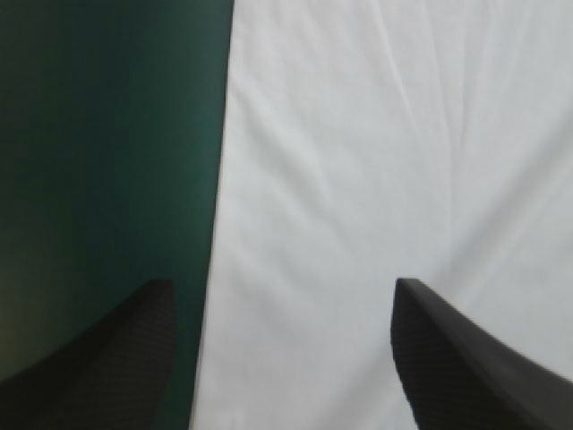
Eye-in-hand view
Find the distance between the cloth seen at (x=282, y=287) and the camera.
22.6cm

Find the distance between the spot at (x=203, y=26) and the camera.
23.7cm

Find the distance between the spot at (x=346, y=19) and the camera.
25.5cm

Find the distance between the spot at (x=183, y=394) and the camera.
20.6cm

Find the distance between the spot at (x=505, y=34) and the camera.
27.0cm

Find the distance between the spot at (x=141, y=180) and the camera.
21.8cm

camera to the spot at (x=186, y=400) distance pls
20.7cm

